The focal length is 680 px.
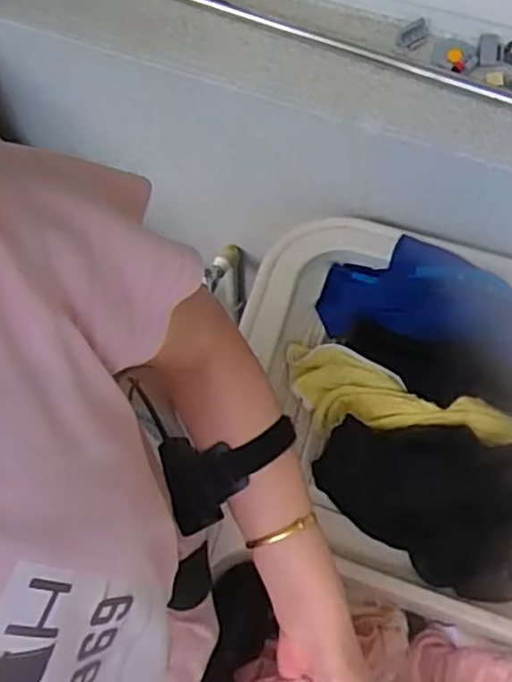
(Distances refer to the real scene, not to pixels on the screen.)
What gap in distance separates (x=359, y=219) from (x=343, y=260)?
5.0cm

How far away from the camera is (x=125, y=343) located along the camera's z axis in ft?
1.12

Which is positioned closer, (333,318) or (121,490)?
(121,490)

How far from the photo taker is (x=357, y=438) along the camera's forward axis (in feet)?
2.30

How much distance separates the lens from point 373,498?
71.2cm

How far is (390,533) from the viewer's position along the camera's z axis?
0.72 metres

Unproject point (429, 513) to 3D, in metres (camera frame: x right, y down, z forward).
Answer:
(0.170, 0.167, 0.700)

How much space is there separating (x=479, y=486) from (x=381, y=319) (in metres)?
0.19

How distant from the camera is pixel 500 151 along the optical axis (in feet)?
2.15

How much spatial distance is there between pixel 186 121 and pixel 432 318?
1.138ft

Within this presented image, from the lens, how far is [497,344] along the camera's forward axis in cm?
72.6

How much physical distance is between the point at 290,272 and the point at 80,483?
1.597 ft

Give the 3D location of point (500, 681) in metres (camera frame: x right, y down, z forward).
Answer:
(0.236, 0.325, 0.709)

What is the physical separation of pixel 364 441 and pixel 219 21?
0.47 m

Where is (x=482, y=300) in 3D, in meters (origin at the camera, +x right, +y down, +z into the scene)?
(0.245, -0.045, 0.737)

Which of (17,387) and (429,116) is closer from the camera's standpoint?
(17,387)

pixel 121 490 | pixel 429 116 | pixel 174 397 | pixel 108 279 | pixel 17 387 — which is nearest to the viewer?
pixel 17 387

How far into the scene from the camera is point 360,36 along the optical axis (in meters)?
0.69

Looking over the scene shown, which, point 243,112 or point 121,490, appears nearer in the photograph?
point 121,490

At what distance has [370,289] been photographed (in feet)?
2.47

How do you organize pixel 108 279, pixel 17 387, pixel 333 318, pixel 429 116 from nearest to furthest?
pixel 17 387 < pixel 108 279 < pixel 429 116 < pixel 333 318

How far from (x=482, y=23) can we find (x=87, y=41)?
414 mm

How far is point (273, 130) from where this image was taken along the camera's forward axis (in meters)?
0.71
